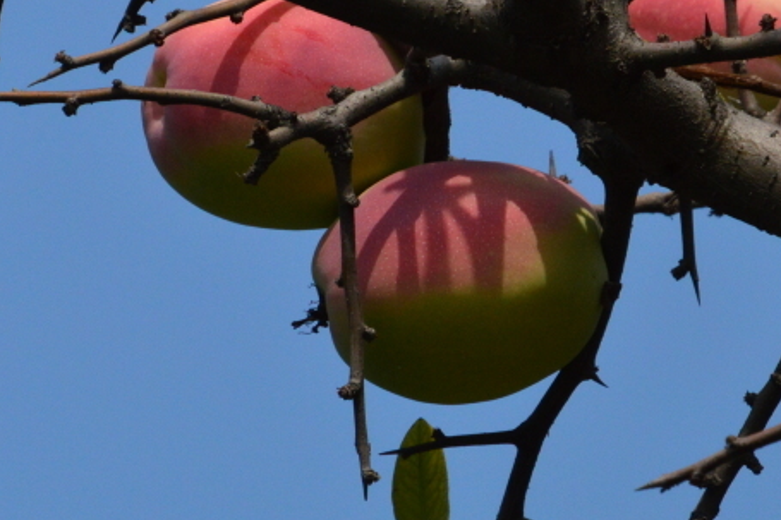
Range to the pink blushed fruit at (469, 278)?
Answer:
It's roughly 0.710 m from the lens.
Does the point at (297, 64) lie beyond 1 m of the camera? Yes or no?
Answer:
No
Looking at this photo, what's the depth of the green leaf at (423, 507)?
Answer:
The depth is 0.801 m.
